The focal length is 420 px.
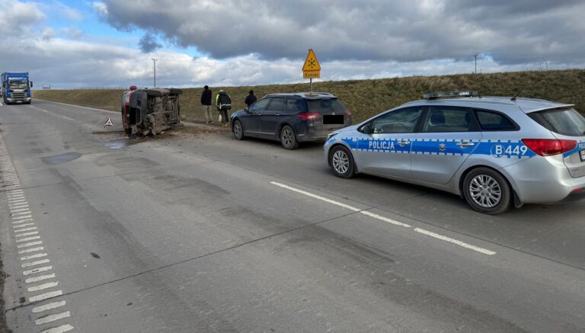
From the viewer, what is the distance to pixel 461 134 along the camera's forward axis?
5.98m

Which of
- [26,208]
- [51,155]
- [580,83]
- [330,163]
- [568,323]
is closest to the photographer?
[568,323]

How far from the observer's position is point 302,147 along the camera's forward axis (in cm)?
1235

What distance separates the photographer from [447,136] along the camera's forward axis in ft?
20.1

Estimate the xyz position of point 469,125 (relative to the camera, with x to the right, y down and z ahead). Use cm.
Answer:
(254, -59, 595)

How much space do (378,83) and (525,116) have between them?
21551 mm

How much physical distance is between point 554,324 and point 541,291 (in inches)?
21.2

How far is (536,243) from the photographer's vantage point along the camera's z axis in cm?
469

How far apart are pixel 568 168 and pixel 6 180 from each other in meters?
10.00

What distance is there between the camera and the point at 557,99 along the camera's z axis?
16547 millimetres

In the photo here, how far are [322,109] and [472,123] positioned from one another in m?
5.89

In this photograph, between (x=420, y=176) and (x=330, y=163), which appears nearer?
(x=420, y=176)

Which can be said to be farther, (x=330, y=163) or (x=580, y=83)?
(x=580, y=83)

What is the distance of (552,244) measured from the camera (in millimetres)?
4637

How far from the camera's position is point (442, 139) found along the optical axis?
6.20 m

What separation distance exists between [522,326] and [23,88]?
168 feet

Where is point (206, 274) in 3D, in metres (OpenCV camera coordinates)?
(-0.84, 1.05, 4.04)

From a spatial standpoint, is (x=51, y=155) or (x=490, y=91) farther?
(x=490, y=91)

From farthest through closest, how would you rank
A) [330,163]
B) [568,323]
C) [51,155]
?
1. [51,155]
2. [330,163]
3. [568,323]

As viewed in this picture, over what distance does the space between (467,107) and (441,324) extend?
12.6ft

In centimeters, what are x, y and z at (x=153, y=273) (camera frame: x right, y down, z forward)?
(-138, 105, 411)

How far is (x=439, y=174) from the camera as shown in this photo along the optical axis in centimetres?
625

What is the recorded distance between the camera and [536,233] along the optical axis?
4980mm
